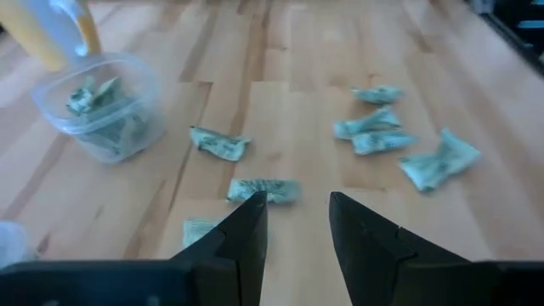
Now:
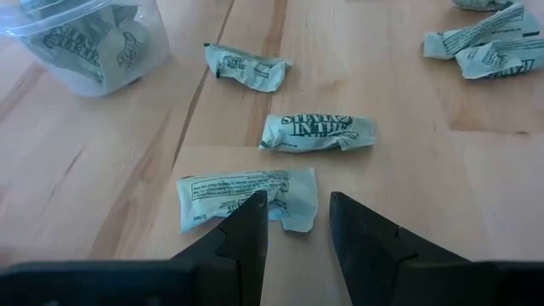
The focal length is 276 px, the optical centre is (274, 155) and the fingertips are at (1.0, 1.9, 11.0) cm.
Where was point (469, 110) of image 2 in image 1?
[356, 174]
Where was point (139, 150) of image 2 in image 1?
[146, 202]
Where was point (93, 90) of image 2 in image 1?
[112, 158]
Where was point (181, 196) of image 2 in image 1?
[184, 229]
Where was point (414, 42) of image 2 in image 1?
[330, 125]
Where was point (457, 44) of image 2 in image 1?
[354, 130]
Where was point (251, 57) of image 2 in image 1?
[221, 136]
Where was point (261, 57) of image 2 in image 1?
[228, 135]
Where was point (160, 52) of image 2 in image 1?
[158, 128]
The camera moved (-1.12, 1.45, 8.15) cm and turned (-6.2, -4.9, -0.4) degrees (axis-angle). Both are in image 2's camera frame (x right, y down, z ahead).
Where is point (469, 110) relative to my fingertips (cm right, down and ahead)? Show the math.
Same point in image 1: (356, 174)
Lens distortion: small
Without the rotation = (356, 174) rotated by (6.2, 4.9, 0.4) degrees = (382, 145)
Parallax in x = 382 − 469 = -87 px
Pixels from centre = 382 − 274 = 108 px
Depth = (focal length × move right − pixels from centre × move ahead) ÷ parallax = (276 × (-1.12) − 108 × 8.15) ÷ (-87) = (-309.12 − 880.2) ÷ (-87) = -1189.32 ÷ (-87) = 13.7 cm
Right of the camera = (x − centre x) × depth ÷ focal length = (469 − 274) × 13.7 ÷ 276 = 9.7 cm
Down from the camera = (y − centre y) × depth ÷ focal length = (110 − 155) × 13.7 ÷ 276 = -2.2 cm
From the fingertips = (right, down, depth) − fingertips = (9.7, -2.2, 13.7) − (1.0, 1.9, 11.0) = (8.7, -4.1, 2.7) cm
Is that point where the fingertips would close? no
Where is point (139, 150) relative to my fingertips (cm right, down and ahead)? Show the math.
Same point in image 1: (146, 202)
Lens distortion: small
Without the rotation = (146, 202) rotated by (6.2, 4.9, 0.4) degrees = (175, 170)
Parallax in x = 175 − 139 = 36 px
Pixels from centre = 175 − 274 = -99 px
Depth = (focal length × move right − pixels from centre × move ahead) ÷ parallax = (276 × (-1.12) − (-99) × 8.15) ÷ 36 = (-309.12 − (-806.85)) ÷ 36 = 497.73 ÷ 36 = 13.8 cm
Right of the camera = (x − centre x) × depth ÷ focal length = (139 − 274) × 13.8 ÷ 276 = -6.8 cm
Down from the camera = (y − centre y) × depth ÷ focal length = (150 − 155) × 13.8 ÷ 276 = -0.2 cm
From the fingertips = (right, down, depth) − fingertips = (-6.8, -0.2, 13.8) − (1.0, 1.9, 11.0) = (-7.8, -2.1, 2.8) cm
Is that point where the fingertips would close? no
